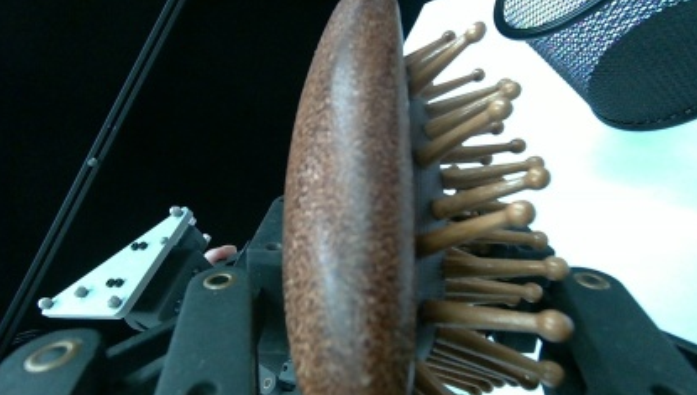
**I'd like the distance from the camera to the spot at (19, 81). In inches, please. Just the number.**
36.0

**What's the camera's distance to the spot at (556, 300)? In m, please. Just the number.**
0.072

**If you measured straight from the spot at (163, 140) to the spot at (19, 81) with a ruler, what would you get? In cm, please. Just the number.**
34.7

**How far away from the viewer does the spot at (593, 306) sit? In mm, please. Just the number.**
65

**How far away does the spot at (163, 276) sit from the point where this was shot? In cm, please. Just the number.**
19.6

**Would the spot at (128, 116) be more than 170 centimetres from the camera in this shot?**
No

